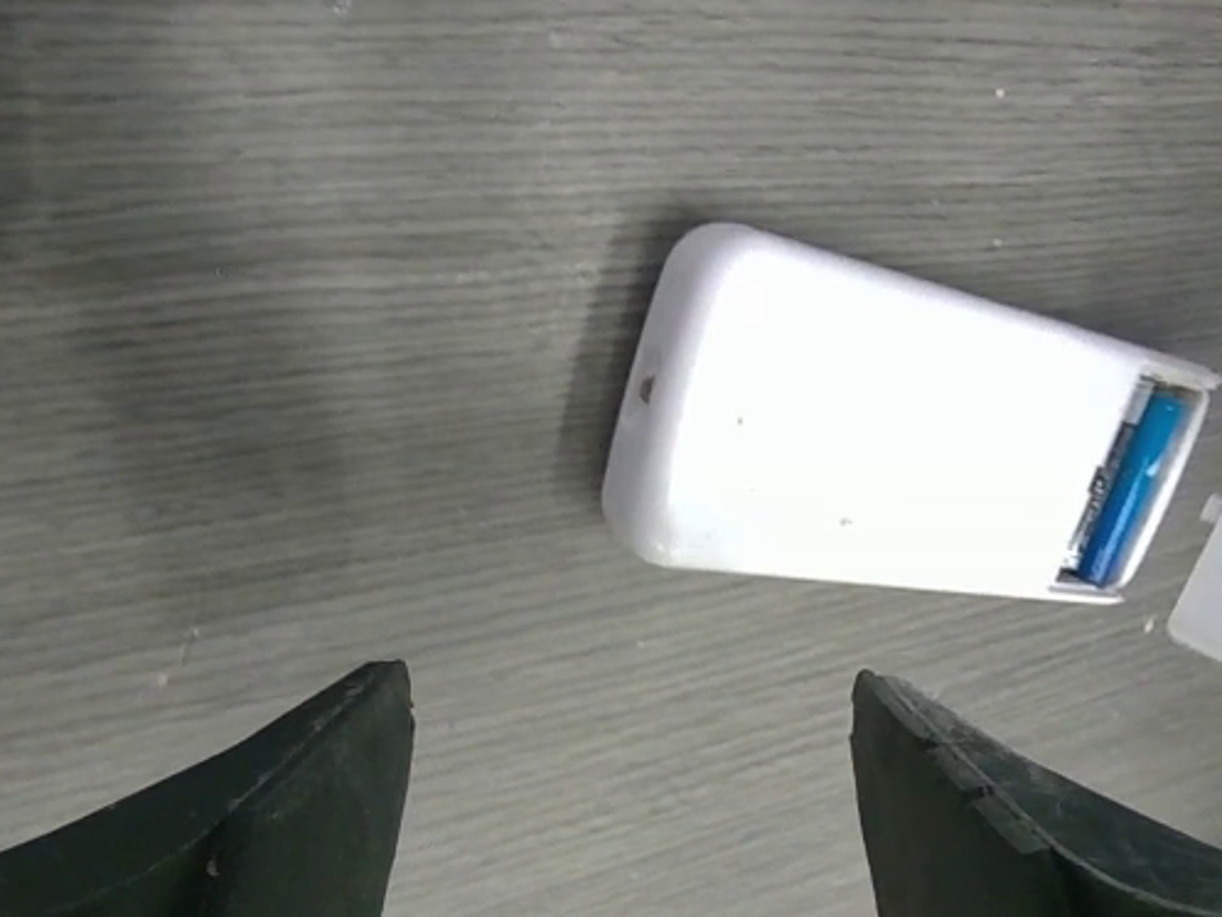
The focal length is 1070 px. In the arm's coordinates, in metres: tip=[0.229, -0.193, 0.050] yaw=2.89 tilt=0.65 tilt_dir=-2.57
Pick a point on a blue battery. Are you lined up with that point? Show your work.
Blue battery: at (1164, 414)
Going straight down, the gripper lands at: (521, 589)
Error right in the image ≈ 0.137 m
Error up in the image ≈ 0.018 m
Image right, in the arm's axes = (cos(yaw), sin(yaw)) = (cos(2.89), sin(2.89)) = (-0.969, 0.249)
Image up, in the arm's axes = (-sin(yaw), cos(yaw)) = (-0.249, -0.969)
Move = error right * image right + error up * image up = 0.137 * (-0.969, 0.249) + 0.018 * (-0.249, -0.969) = (-0.137, 0.017) m
Target = tip + move = (0.229, -0.193) + (-0.137, 0.017) = (0.092, -0.176) m
Distance to move = sqrt((-0.137)^2 + 0.017^2) = 0.138 m
Lined up (within 0.02 m)? 0.138 >= 0.02, so no
